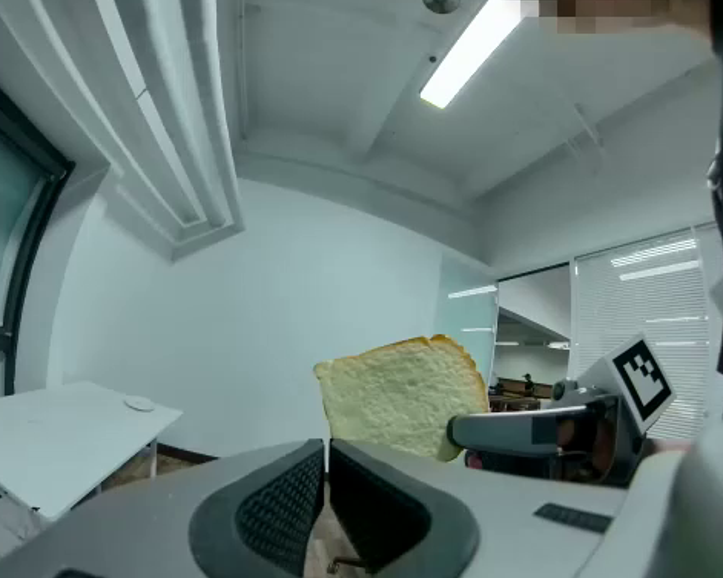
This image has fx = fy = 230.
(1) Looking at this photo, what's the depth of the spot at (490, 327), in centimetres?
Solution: 242.8 cm
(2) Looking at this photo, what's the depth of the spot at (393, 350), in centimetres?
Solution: 18.7 cm
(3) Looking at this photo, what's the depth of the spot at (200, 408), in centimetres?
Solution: 132.2 cm
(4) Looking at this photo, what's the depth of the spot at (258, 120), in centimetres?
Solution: 198.4 cm
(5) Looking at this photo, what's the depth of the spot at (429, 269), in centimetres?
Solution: 225.9 cm
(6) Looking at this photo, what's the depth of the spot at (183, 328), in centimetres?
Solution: 140.0 cm
